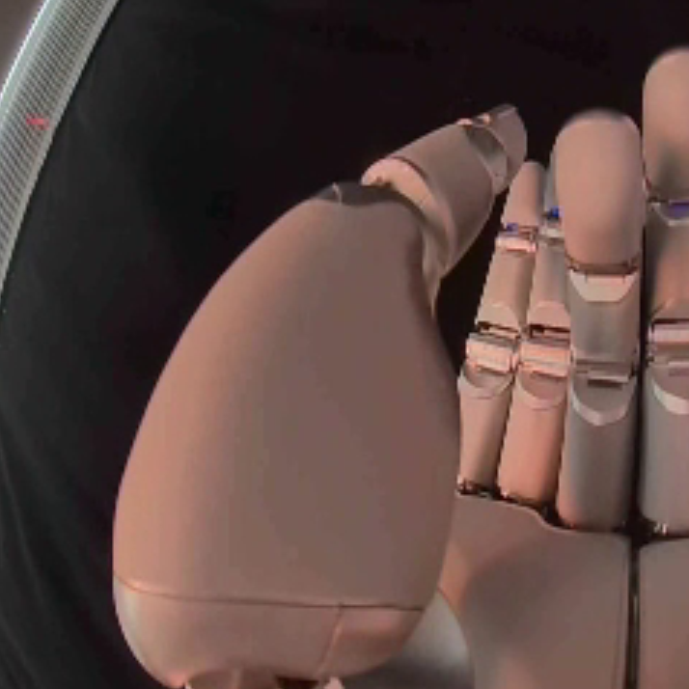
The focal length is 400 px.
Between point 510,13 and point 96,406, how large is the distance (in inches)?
42.02

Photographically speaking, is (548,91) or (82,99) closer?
(548,91)

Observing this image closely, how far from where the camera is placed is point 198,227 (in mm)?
753

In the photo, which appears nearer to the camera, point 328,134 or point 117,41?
point 328,134

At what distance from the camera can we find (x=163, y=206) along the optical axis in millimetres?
795

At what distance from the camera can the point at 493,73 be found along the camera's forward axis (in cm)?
55.1

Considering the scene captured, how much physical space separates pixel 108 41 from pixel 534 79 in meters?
1.25

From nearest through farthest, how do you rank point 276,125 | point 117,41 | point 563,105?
1. point 563,105
2. point 276,125
3. point 117,41

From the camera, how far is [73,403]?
2.791 ft

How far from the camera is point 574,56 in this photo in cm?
49.5

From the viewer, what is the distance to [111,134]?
908 mm

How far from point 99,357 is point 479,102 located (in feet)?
2.94

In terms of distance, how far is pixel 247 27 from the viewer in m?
0.76

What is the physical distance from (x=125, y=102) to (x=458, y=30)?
0.86m

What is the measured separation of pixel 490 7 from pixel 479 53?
0.09m

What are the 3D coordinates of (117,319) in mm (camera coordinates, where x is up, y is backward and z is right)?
(28, -819, -509)

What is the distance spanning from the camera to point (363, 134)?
63.6 cm

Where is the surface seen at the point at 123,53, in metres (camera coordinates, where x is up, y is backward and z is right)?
(0.643, -0.950, -0.688)

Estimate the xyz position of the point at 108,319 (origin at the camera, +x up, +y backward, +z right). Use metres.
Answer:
(0.028, -0.829, -0.539)

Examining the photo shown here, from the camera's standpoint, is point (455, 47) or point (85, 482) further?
point (85, 482)

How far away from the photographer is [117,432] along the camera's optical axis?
797 millimetres

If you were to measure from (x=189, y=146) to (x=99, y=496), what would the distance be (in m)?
0.65

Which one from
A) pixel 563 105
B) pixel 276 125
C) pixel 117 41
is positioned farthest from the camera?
pixel 117 41
